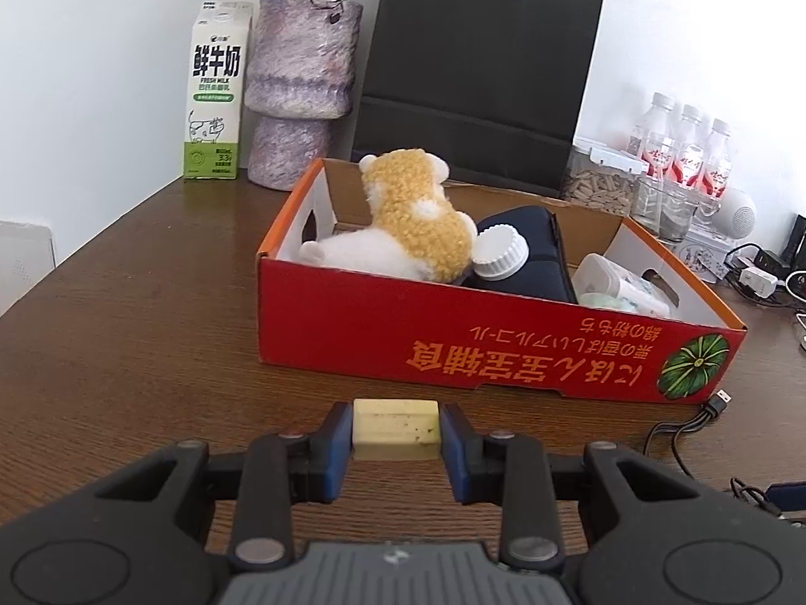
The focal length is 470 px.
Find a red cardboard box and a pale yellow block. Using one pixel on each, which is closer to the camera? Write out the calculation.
Red cardboard box: at (465, 344), depth ≈ 25.9 cm
Pale yellow block: at (396, 423), depth ≈ 12.9 cm
Depths: 12.9 < 25.9
Closer: pale yellow block
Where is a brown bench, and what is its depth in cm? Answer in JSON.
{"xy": [121, 331], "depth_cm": 26.9}
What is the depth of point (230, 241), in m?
0.409
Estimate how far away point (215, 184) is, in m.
0.543
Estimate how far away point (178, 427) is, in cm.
21.4
